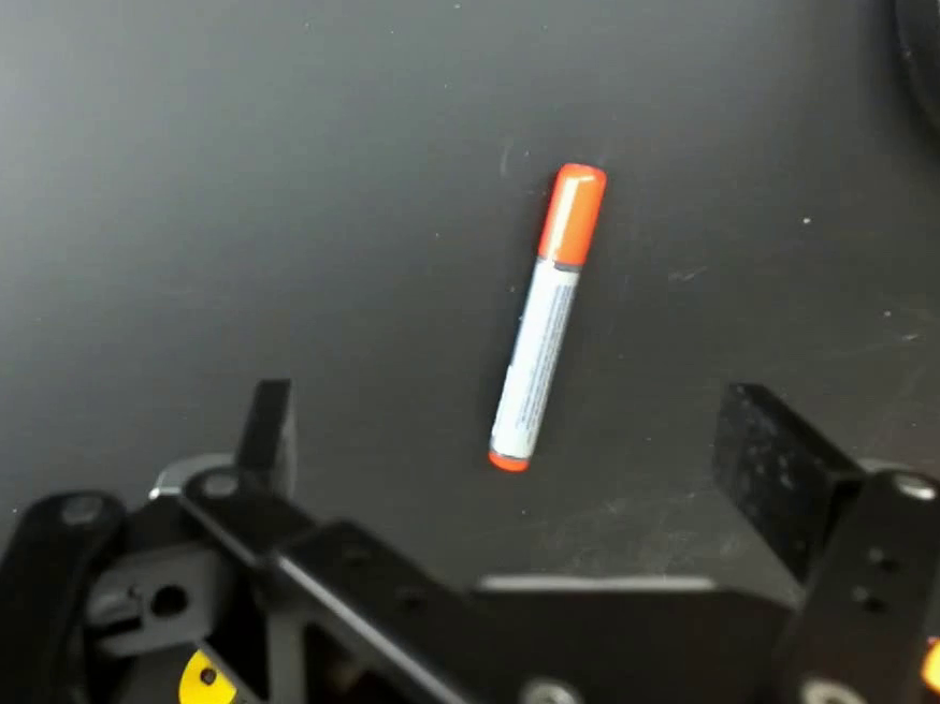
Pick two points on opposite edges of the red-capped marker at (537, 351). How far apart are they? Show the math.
True size ≈ 13.6 cm
Opposite edges: (507, 470), (585, 165)
Size in pixels = sqrt((585 - 507)^2 + (470 - 165)^2) = 315 px
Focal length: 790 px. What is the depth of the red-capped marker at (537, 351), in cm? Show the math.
Distance from the camera = focal length * true size / size in pixels = 790 * 13.6 / 315 = 34.1 cm
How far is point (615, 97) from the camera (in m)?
0.30
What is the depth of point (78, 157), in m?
0.30
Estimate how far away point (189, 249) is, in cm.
31.6
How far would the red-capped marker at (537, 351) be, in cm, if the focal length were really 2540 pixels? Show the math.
Distance from the camera = focal length * true size / size in pixels = 2540 * 13.6 / 315 = 109.7 cm
